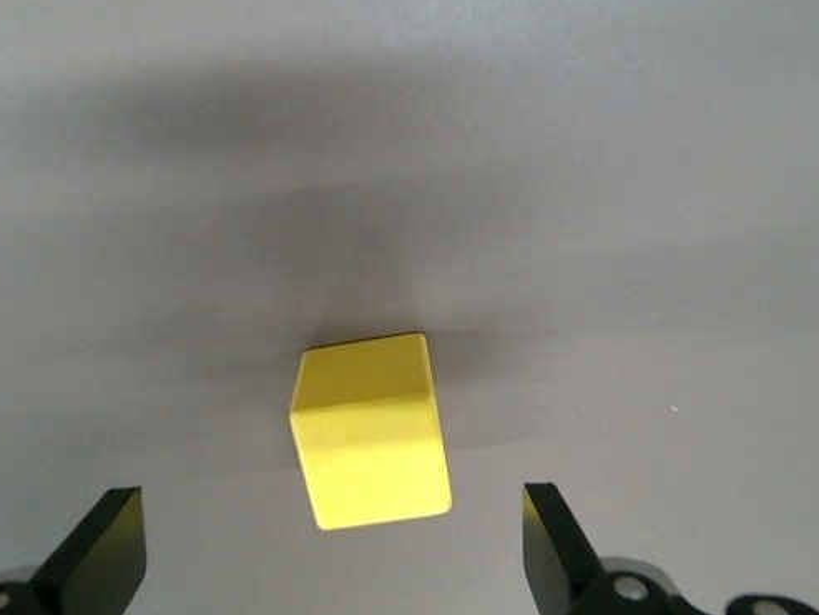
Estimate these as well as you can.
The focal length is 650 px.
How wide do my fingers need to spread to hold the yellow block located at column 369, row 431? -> 5.0cm
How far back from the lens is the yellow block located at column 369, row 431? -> 21.8cm
